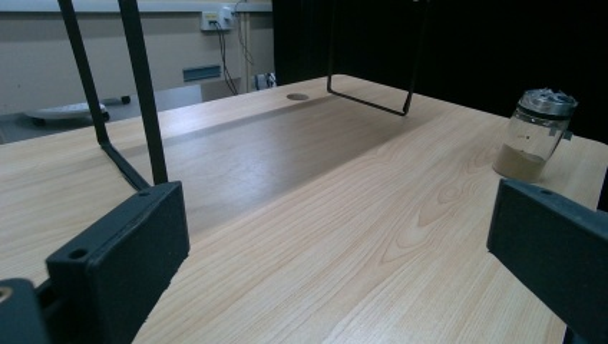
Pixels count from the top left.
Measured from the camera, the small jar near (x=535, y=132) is 36.9 cm away.
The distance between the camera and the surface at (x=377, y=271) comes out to 25.7 cm.
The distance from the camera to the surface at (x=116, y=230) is 6.3 cm.
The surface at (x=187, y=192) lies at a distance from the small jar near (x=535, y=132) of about 41.0 cm.
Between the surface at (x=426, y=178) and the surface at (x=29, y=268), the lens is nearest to the surface at (x=29, y=268).
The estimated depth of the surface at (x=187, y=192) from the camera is 34.0 cm.
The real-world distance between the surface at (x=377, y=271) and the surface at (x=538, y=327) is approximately 11.5 cm.
